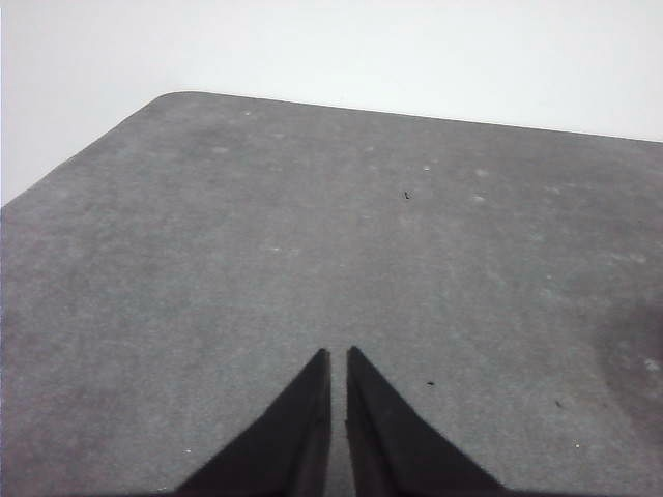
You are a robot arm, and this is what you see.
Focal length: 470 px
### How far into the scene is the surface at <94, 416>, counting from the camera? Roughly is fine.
24cm

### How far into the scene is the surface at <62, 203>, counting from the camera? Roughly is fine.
42cm

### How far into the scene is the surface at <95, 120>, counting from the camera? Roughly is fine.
73cm

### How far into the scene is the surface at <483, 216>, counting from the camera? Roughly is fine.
46cm

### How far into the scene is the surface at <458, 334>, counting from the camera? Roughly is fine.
32cm

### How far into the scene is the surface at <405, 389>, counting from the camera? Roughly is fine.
27cm

